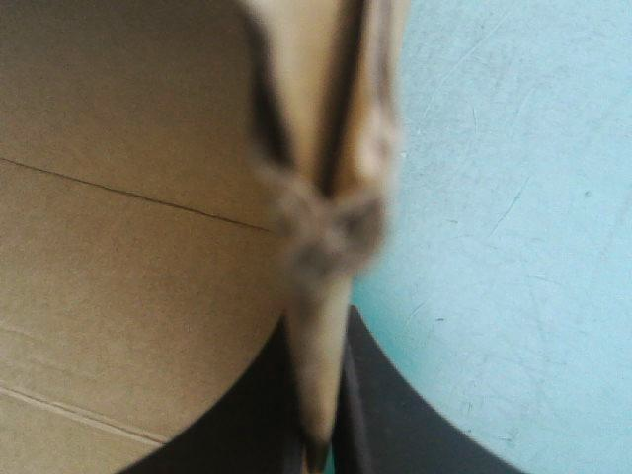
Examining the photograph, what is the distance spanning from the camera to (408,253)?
0.278 metres

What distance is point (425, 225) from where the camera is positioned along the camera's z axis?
0.916ft

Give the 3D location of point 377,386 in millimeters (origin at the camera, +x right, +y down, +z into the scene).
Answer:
(11, 29, 83)

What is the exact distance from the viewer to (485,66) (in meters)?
0.291

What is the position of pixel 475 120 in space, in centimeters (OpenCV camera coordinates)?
(9.4, -5.4, 28.6)

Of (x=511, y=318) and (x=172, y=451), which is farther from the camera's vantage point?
(x=511, y=318)

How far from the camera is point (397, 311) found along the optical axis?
0.273 meters

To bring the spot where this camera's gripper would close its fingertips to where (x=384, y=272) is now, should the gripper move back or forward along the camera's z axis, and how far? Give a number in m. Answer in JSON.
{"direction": "forward", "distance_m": 0.155}

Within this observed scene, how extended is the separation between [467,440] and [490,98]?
255mm

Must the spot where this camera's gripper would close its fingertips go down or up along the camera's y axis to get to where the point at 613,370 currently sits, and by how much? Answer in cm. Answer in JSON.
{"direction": "down", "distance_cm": 5.0}

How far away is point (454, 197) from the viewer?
11.02 inches

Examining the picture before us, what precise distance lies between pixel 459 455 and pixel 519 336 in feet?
0.732

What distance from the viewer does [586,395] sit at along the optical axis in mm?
256

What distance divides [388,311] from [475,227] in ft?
0.223

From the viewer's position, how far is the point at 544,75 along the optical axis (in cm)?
28.6

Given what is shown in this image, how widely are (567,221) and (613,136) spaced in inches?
2.20

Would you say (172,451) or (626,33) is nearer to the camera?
(172,451)

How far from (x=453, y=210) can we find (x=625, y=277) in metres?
0.095

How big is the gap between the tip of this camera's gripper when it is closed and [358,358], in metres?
0.031

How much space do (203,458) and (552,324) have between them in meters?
0.248

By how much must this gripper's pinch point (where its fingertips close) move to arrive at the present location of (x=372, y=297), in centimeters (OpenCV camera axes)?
(3.1, 1.5, 15.3)

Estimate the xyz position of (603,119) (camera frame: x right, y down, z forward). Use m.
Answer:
(0.164, -0.053, 0.279)

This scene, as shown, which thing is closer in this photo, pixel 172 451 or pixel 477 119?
pixel 172 451

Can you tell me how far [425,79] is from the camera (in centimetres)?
29.4

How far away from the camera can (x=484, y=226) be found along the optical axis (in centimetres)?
27.5
